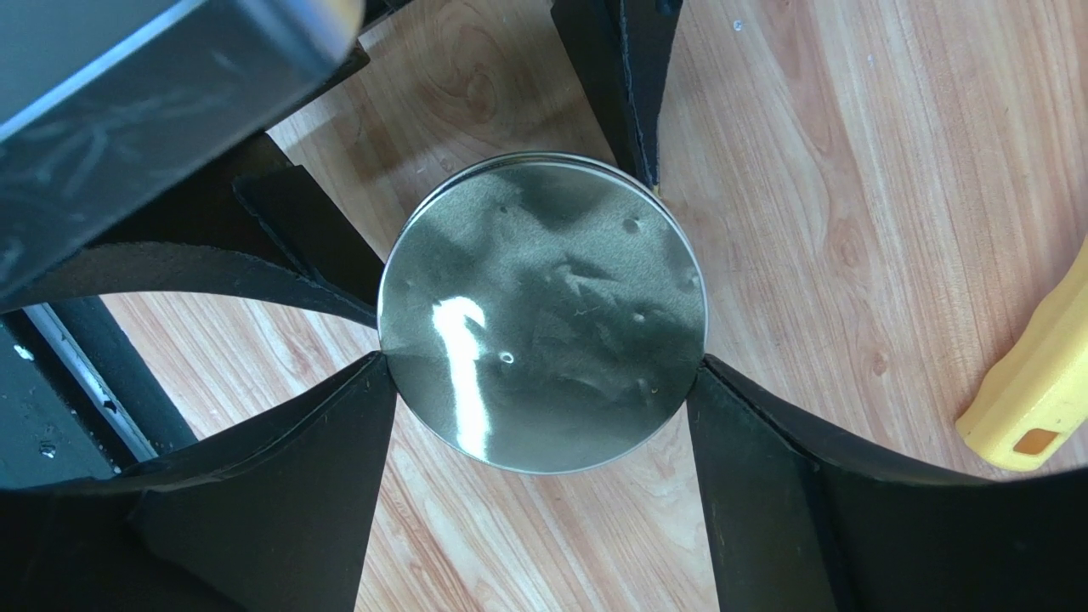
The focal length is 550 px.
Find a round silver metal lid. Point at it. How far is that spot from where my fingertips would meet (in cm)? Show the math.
Where the fingertips would meet: at (534, 367), depth: about 14.9 cm
Round silver metal lid: at (541, 296), depth: about 13.0 cm
Forward = object depth - fingertip depth = 13.0 - 14.9 = -1.9 cm
Right of the fingertips: about 0.2 cm
Down from the fingertips: about -1.9 cm
Total distance = sqrt(forward^2 + right^2 + down^2) = sqrt((-1.9)^2 + 0.2^2 + (-1.9)^2) = 2.7 cm
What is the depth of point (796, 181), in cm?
18.8
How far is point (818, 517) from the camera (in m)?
0.075
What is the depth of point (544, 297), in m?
0.130
